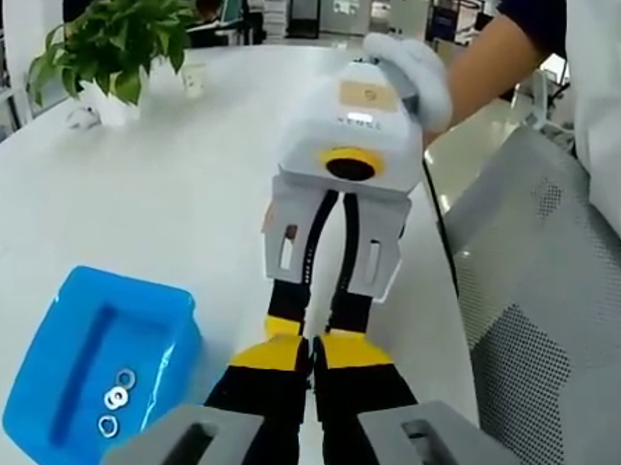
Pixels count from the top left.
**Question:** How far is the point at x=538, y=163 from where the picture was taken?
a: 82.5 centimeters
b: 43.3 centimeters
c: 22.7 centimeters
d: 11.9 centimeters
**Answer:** c

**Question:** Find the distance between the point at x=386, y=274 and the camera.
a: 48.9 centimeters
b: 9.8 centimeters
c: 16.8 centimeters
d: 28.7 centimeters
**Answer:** c

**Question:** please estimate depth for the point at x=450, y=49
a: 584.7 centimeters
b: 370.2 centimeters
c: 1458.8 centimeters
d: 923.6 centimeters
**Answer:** b

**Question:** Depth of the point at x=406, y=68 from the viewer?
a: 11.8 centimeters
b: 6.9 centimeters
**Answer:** a

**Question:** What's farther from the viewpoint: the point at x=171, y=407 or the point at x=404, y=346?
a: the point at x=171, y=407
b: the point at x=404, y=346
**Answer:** b

